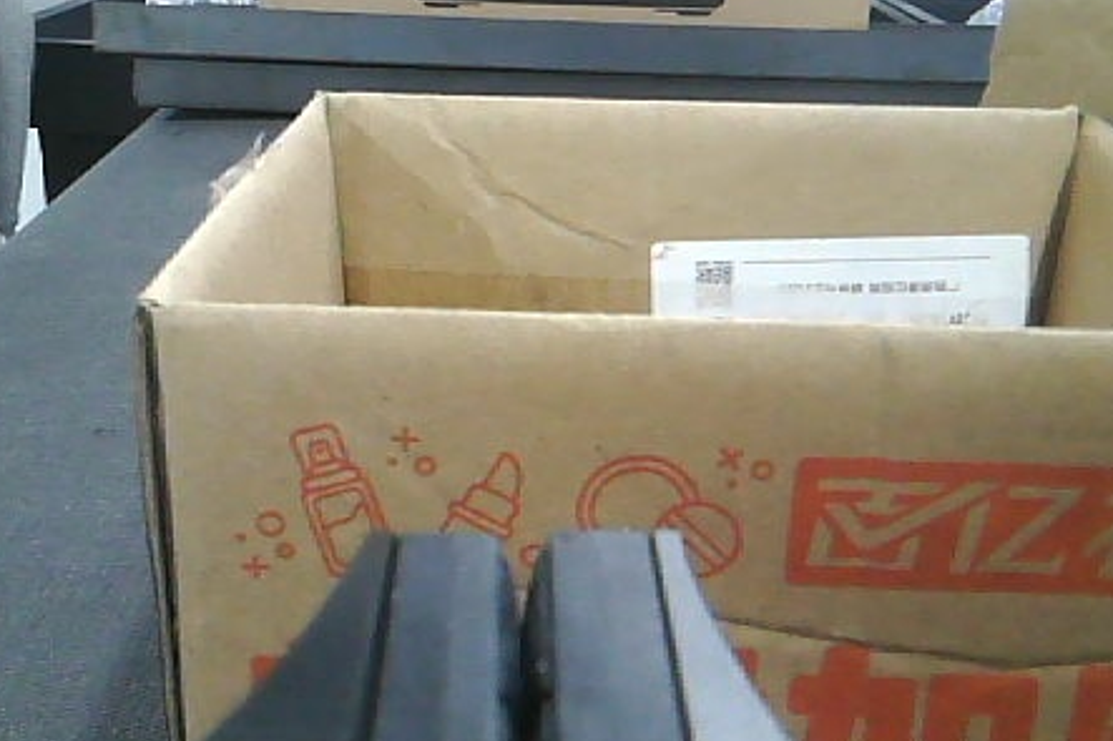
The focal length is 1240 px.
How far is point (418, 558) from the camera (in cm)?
9.4
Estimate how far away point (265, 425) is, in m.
0.212
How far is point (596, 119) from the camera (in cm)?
34.3
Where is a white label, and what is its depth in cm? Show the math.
Pixel: (820, 280)
Opposite edges: (651, 281), (1028, 281)
Size in pixels = 1028 - 651 = 377 px
Physical size ~ 10.9 cm
Depth = focal length * physical size / size in pixels = 1240 * 10.9 / 377 = 35.9 cm
